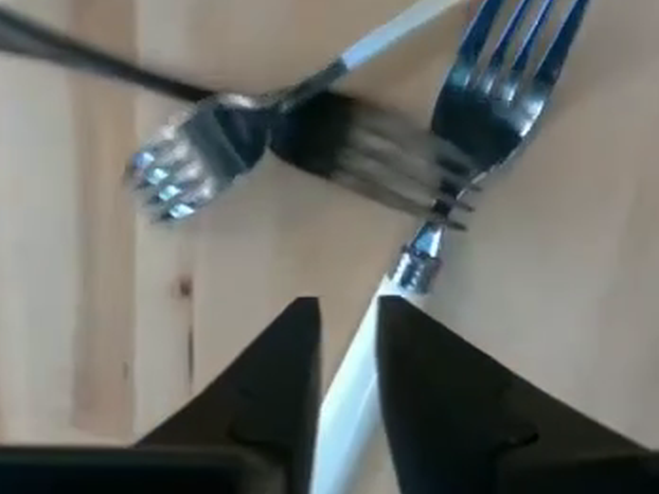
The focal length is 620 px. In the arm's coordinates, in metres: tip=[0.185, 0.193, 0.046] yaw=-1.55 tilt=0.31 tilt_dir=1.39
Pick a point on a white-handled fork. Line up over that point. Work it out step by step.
White-handled fork: at (500, 53)
Spot straight below the gripper: (403, 235)
Error right in the picture ≈ 0.020 m
Error up in the picture ≈ 0.046 m
Picture right, in the arm's axes = (cos(yaw), sin(yaw)) = (cos(-1.55), sin(-1.55)) = (0.021, -1.000)
Picture up, in the arm's axes = (-sin(yaw), cos(yaw)) = (1.000, 0.021)
Move = error right · picture right + error up · picture up = 0.020 · (0.021, -1.000) + 0.046 · (1.000, 0.021) = (0.046, -0.019) m
Goal = tip + move = (0.185, 0.193) + (0.046, -0.019) = (0.231, 0.174) m
Distance to move = √(0.046² + (-0.019)²) = 0.050 m
Lined up before moving (within 0.02 m)? 0.050 ≥ 0.02, so no
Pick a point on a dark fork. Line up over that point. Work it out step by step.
Dark fork: at (50, 53)
Spot straight below the gripper: (403, 235)
Error right in the picture ≈ -0.099 m
Error up in the picture ≈ 0.046 m
Picture right, in the arm's axes = (cos(yaw), sin(yaw)) = (cos(-1.55), sin(-1.55)) = (0.021, -1.000)
Picture up, in the arm's axes = (-sin(yaw), cos(yaw)) = (1.000, 0.021)
Move = error right · picture right + error up · picture up = -0.099 · (0.021, -1.000) + 0.046 · (1.000, 0.021) = (0.044, 0.100) m
Goal = tip + move = (0.185, 0.193) + (0.044, 0.100) = (0.229, 0.293) m
Distance to move = √(0.044² + 0.100²) = 0.109 m
Lined up before moving (within 0.02 m)? 0.109 ≥ 0.02, so no
